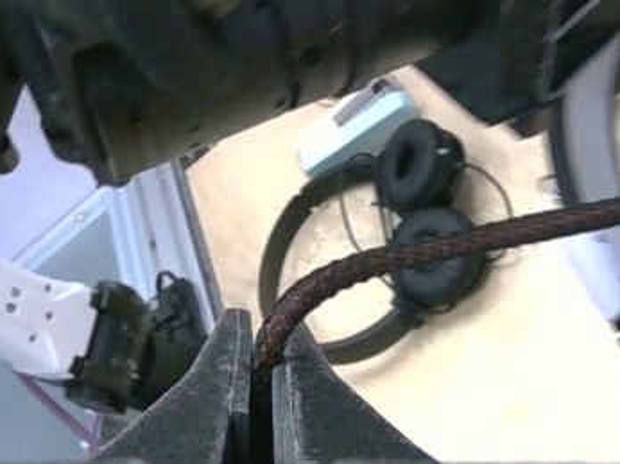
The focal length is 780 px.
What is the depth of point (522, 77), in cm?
21.9
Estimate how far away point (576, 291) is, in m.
0.492
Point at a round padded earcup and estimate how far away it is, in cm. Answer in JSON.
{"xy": [421, 162], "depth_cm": 54.0}
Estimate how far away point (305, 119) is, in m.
0.714
